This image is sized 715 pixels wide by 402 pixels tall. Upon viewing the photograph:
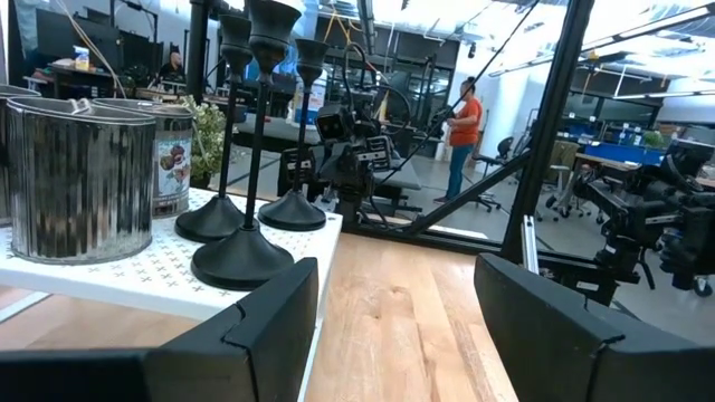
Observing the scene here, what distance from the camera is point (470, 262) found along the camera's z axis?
2.418ft

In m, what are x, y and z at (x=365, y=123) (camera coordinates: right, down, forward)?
(0.009, -0.139, 0.621)

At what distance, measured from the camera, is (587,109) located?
3.98 meters

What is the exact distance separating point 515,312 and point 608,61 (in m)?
4.80

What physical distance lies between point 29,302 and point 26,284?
25.5 centimetres

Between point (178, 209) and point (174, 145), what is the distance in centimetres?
6.0

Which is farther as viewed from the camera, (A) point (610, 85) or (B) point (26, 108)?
(A) point (610, 85)

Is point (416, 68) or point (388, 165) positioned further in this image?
point (416, 68)

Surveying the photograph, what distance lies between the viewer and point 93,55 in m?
3.58

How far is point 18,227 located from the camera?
0.704 feet

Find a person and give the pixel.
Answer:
[463,133]

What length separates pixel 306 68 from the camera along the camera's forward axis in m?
0.32

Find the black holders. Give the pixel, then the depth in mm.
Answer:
(241,257), 234 mm

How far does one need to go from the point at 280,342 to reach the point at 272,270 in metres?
0.17

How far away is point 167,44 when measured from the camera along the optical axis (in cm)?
416.2

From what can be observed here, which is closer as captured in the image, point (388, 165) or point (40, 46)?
point (388, 165)

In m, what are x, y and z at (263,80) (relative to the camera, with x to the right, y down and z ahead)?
(-0.059, -0.074, 0.217)

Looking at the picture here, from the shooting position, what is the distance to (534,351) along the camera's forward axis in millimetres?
75

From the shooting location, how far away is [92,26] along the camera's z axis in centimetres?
356.7
